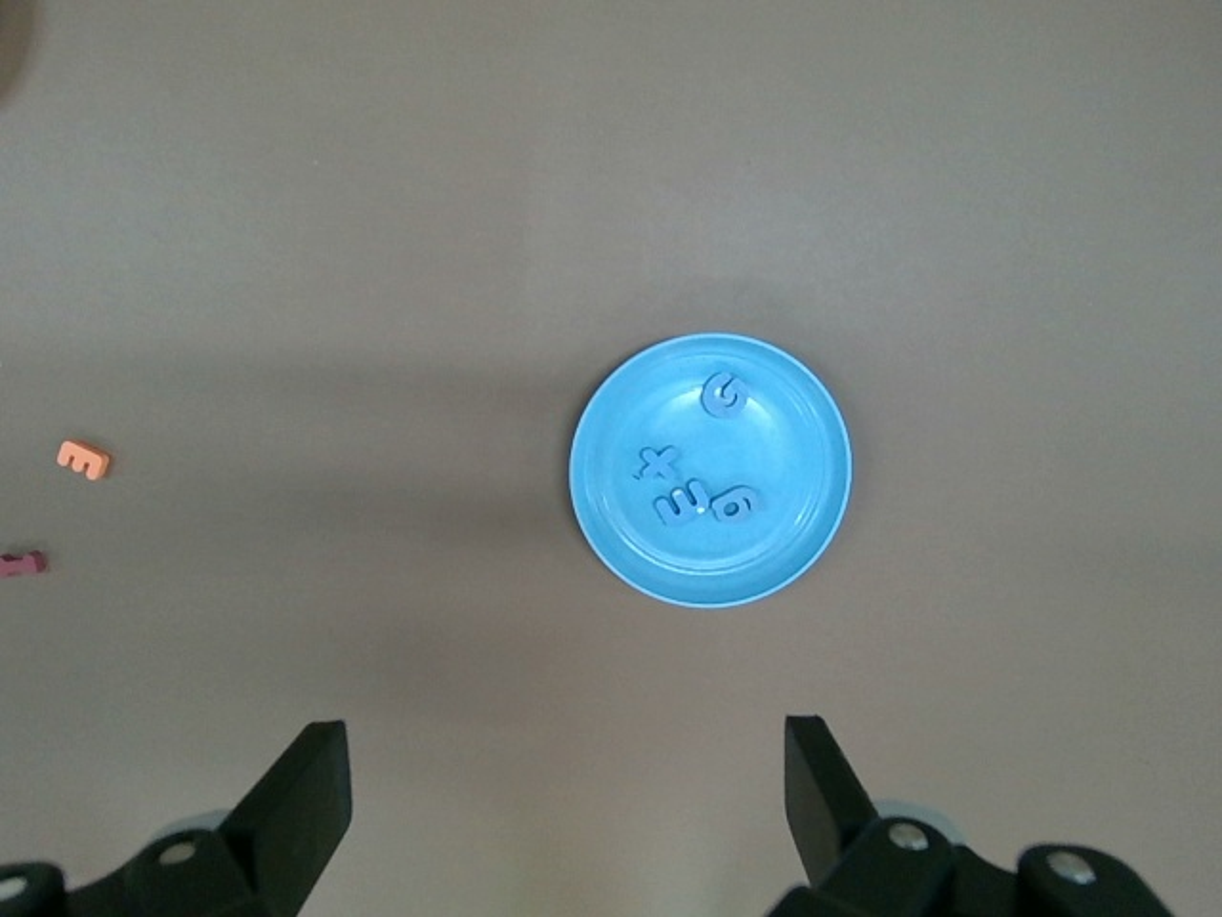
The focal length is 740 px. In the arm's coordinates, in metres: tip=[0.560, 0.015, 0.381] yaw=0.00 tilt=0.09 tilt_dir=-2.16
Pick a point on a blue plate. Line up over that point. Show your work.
Blue plate: at (711, 463)
Going straight down, the gripper lands at: (621, 443)
Offset right in the picture ≈ 0.065 m
Offset up in the picture ≈ -0.015 m
Picture right, in the arm's axes = (cos(yaw), sin(yaw)) = (cos(0.00), sin(0.00)) = (1.000, 0.000)
Picture up, in the arm's axes = (-sin(yaw), cos(yaw)) = (0.000, 1.000)
Move = offset right · picture right + offset up · picture up = 0.065 · (1.000, 0.000) + (-0.015) · (0.000, 1.000) = (0.065, -0.015) m
Goal = tip + move = (0.560, 0.015) + (0.065, -0.015) = (0.625, 0.000) m
Distance to move = √(0.065² + (-0.015)²) = 0.067 m
Lined up before the move (within 0.02 m)? 0.067 ≥ 0.02, so no
